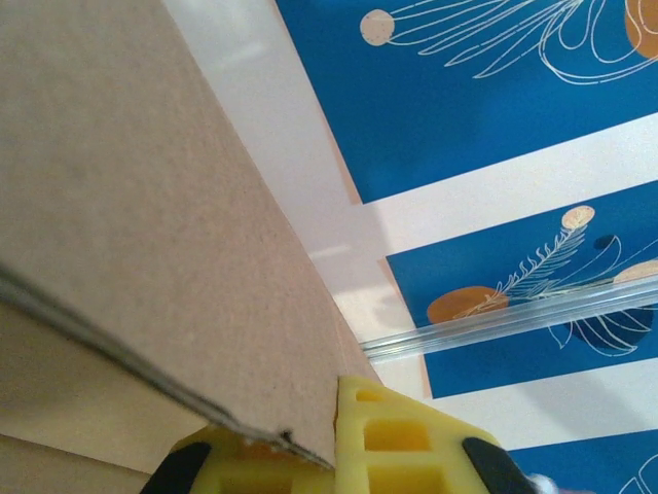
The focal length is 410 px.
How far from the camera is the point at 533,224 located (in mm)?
645

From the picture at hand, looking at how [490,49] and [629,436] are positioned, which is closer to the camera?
[490,49]

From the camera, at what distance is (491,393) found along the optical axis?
29.90 inches

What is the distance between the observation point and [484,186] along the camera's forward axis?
585mm

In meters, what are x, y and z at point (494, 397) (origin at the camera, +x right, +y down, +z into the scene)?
(0.308, 0.283, 0.753)

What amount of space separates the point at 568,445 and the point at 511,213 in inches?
15.80

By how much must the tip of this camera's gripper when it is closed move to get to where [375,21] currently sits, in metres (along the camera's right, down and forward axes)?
(0.047, -0.269, 0.325)

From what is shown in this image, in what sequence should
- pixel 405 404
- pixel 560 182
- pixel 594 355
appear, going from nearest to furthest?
pixel 405 404 → pixel 560 182 → pixel 594 355

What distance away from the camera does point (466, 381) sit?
791 mm

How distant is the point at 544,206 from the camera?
0.618m

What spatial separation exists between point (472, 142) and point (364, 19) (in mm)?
214

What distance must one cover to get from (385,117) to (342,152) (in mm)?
71

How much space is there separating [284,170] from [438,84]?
0.723ft

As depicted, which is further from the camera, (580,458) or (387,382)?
(387,382)

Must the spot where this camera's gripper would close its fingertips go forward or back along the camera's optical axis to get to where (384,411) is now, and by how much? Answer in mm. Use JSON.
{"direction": "back", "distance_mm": 21}

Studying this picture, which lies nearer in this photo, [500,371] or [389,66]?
[389,66]

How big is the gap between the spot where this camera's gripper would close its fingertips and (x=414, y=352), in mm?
812

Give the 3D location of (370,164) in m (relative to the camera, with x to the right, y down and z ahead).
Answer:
(0.055, -0.111, 0.546)

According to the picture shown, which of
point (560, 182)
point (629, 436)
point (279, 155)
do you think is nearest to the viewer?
point (279, 155)

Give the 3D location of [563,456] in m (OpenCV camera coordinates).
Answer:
(0.386, 0.346, 0.659)

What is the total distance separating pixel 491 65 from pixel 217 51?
0.307 m

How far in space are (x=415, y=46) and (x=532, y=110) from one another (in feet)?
0.578

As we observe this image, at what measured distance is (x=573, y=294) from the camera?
78.4cm

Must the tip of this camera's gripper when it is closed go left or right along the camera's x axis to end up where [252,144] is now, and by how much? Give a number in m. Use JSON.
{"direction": "left", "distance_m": 0.100}

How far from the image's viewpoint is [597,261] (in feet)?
2.368

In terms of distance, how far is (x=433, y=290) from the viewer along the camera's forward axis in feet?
2.500

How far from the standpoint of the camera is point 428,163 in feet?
1.805
